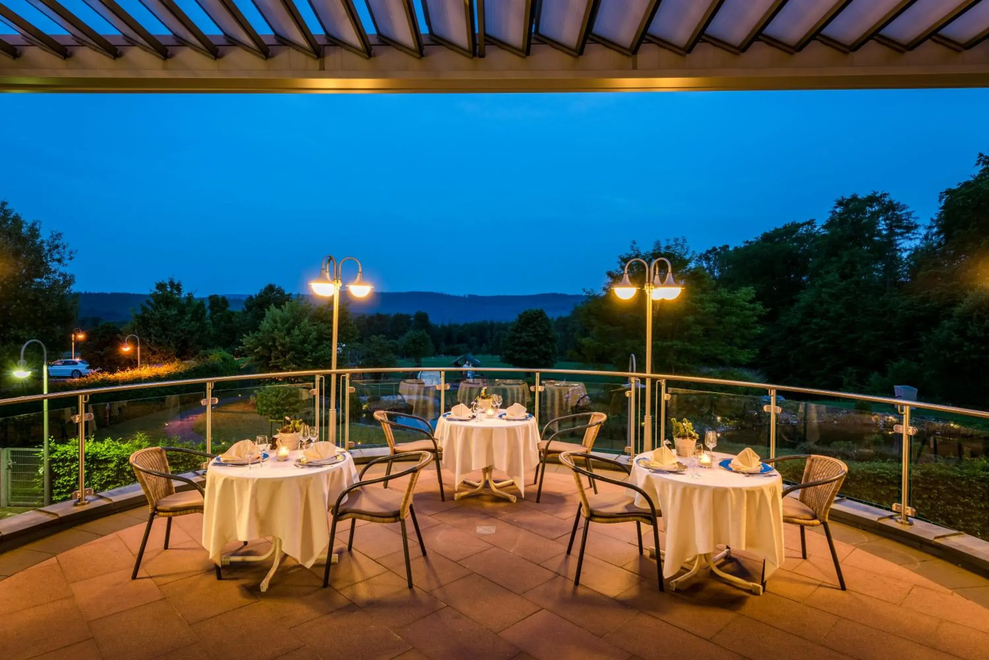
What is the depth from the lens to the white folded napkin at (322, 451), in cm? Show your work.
Edge pixels: (303, 453), (337, 448)
Real span parallel to the image plane ≈ 22.6 cm
Span in pixels = √((337 - 303)² + (453 - 448)²) = 34 px
Focal length ≈ 570 px
Distance from the camera = focal length · real span / span in pixels = 570 · 22.6 / 34 = 378.9 cm
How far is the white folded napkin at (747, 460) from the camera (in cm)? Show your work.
Edge pixels: (730, 465), (761, 465)
Real span parallel to the image plane ≈ 19.9 cm
Span in pixels = 761 - 730 = 31 px
Distance from the camera = focal length · real span / span in pixels = 570 · 19.9 / 31 = 365.9 cm
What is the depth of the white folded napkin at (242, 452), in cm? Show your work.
Edge pixels: (220, 460), (257, 446)
Real span parallel to the image plane ≈ 25.3 cm
Span in pixels = √((257 - 220)² + (460 - 446)²) = 40 px
Distance from the camera = focal length · real span / span in pixels = 570 · 25.3 / 40 = 360.5 cm
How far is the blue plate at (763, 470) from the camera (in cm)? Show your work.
Edge pixels: (718, 464), (773, 469)
Real span parallel to the image plane ≈ 35.0 cm
Span in pixels = √((773 - 718)² + (469 - 464)²) = 55 px
Distance from the camera = focal length · real span / span in pixels = 570 · 35.0 / 55 = 362.7 cm
